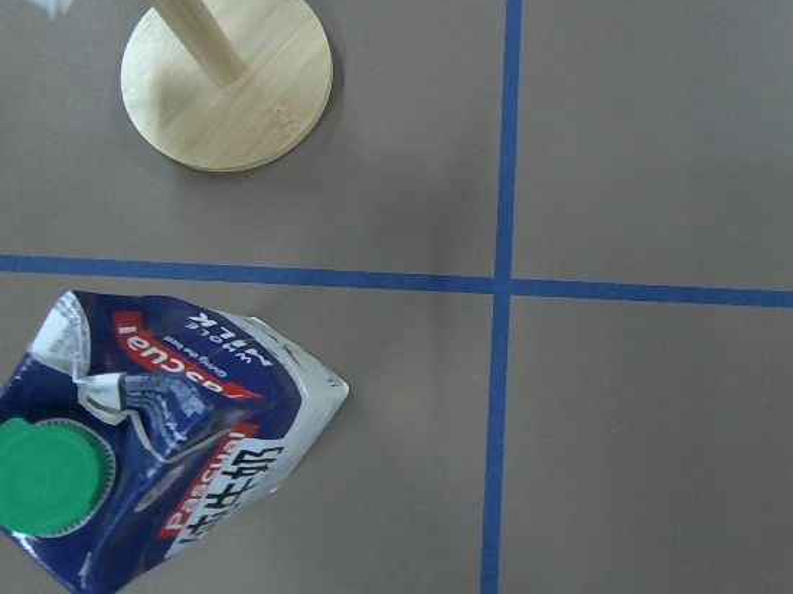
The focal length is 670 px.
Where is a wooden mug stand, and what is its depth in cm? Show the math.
Location: (228, 61)
Edge pixels: (128, 43), (302, 0)
Apparent size = √((302 - 128)² + (43 - 0)²) = 179 px
True size ≈ 11.0 cm
Depth = focal length · true size / apparent size = 670 · 11.0 / 179 = 41.2 cm
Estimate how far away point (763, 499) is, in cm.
38.4
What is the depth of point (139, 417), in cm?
20.2
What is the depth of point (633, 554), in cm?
37.8
